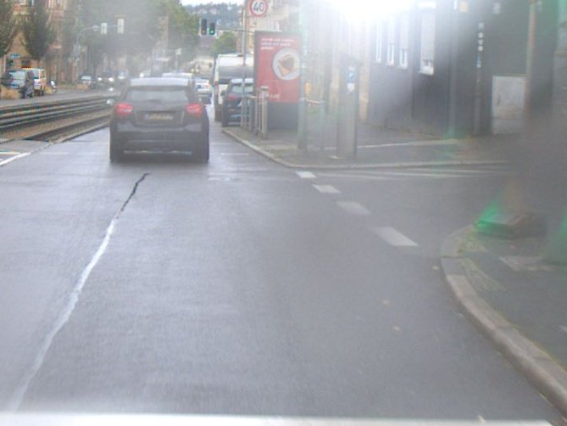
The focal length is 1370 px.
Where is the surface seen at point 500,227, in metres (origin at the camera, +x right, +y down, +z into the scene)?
(2.04, 0.12, 13.04)

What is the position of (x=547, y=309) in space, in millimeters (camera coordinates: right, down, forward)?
(1725, 596, 9125)

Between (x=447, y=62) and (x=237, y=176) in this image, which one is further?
(x=447, y=62)

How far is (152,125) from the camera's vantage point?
23266mm

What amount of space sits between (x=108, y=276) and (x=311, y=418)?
447 centimetres

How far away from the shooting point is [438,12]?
29763 millimetres

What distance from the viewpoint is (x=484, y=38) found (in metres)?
26.6

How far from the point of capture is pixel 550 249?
38.9 feet

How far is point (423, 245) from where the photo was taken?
42.3 feet

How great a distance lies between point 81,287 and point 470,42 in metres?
17.7

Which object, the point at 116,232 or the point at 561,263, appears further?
the point at 116,232

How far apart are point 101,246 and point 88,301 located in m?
2.93

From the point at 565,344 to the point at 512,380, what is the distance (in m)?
0.57

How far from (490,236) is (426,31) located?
19268mm

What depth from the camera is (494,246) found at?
12278 mm

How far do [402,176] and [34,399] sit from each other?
13.8 metres

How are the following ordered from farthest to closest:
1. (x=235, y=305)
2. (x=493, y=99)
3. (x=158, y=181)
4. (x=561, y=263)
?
(x=493, y=99)
(x=158, y=181)
(x=561, y=263)
(x=235, y=305)

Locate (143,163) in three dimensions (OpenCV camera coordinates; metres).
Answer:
(-2.35, -0.80, 22.95)

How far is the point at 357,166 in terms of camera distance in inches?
865

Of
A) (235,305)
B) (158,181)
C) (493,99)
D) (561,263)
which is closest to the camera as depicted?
(235,305)

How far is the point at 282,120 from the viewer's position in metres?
37.0

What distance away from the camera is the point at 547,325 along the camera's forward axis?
8.55 metres

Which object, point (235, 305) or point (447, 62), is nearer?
point (235, 305)
